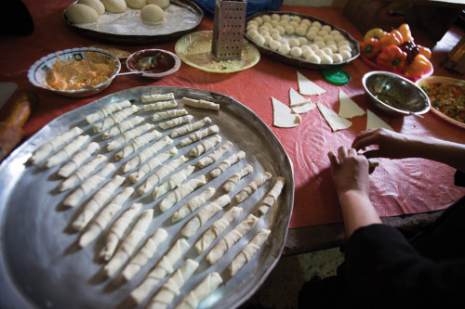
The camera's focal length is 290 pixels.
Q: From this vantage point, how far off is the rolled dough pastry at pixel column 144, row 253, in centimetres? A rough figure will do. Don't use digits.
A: Forty-six centimetres
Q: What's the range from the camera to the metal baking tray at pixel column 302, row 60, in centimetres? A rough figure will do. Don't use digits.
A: Ninety-three centimetres
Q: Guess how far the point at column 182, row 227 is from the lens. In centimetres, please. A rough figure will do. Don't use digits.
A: Fifty-one centimetres
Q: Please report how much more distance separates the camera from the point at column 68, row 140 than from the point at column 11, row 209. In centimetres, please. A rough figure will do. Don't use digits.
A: Nine centimetres
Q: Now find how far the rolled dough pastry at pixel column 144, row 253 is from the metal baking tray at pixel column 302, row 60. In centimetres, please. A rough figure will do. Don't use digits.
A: Seventy-five centimetres
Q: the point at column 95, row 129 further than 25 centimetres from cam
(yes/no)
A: Yes
